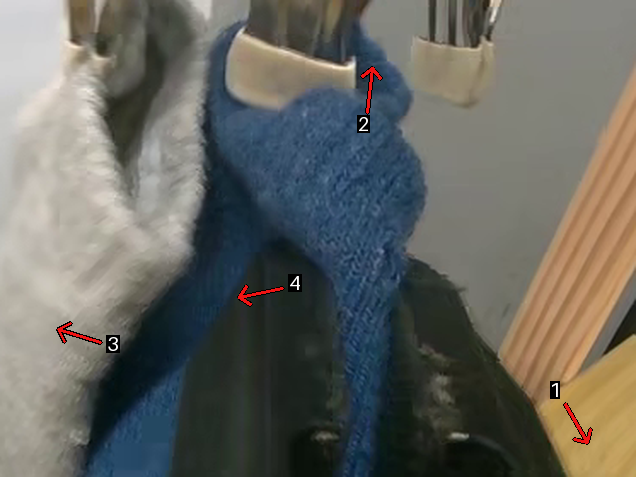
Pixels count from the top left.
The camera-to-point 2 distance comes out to 3.9 inches.
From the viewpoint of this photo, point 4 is 2.8 inches away.
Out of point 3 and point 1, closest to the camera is point 3.
